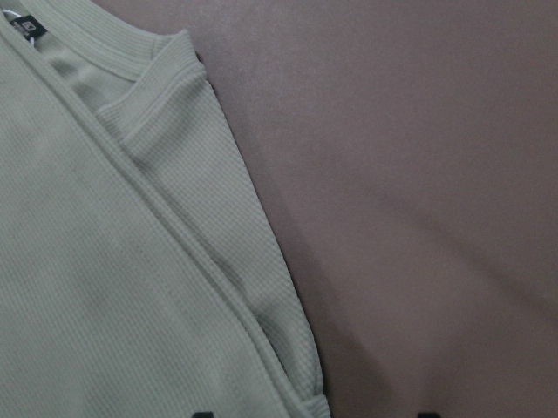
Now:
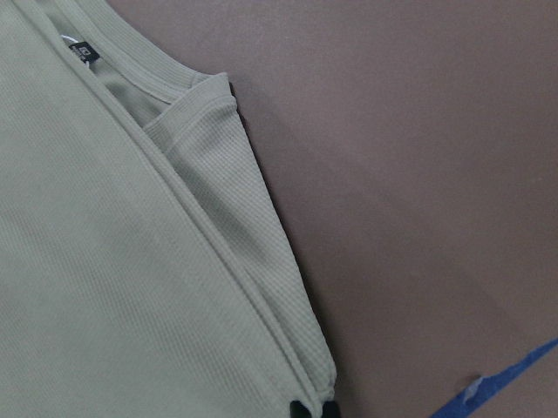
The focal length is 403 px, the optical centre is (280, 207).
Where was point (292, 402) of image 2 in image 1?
out of view
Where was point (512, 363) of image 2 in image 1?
out of view
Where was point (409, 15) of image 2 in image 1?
out of view
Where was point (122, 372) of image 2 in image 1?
out of view
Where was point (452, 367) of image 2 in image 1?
out of view
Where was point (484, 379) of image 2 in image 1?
out of view
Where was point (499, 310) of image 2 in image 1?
out of view
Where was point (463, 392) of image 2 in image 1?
out of view
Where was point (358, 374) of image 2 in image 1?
out of view
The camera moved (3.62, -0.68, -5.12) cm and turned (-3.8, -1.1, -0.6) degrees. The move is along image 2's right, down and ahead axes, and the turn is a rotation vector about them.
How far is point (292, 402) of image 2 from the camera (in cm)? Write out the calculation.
In image 1: out of view, so can't triangulate
Depth: about 16.3 cm
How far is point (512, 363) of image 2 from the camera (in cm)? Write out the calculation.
In image 1: out of view, so can't triangulate
Depth: about 18.8 cm
